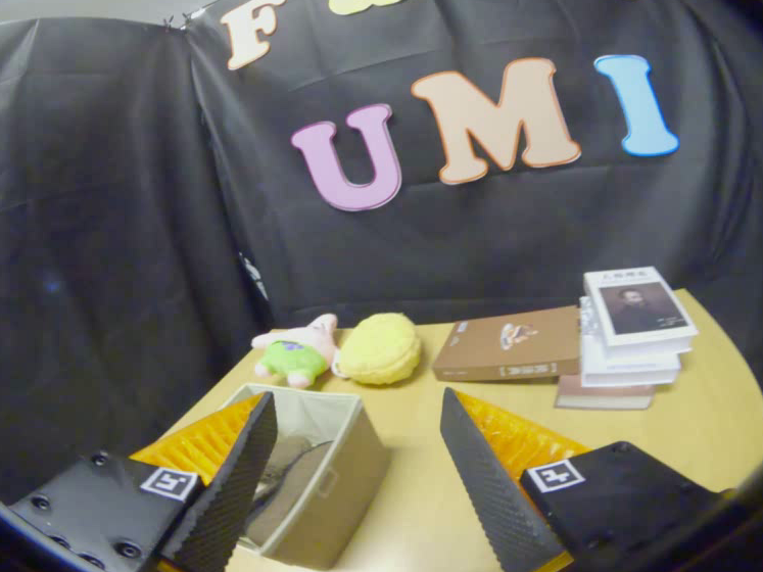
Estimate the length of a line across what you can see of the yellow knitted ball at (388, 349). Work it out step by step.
Real span ~ 15.3 cm
Edge pixels: (340, 349), (420, 349)
Apparent span = 420 - 340 = 80 px
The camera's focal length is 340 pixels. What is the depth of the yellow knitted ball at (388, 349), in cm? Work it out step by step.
Depth = focal length * real span / apparent span = 340 * 15.3 / 80 = 65.0 cm
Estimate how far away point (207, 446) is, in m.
0.090
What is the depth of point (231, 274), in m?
1.008
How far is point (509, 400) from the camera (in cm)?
48.5
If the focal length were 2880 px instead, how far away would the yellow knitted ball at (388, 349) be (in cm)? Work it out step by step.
Depth = focal length * real span / apparent span = 2880 * 15.3 / 80 = 550.8 cm
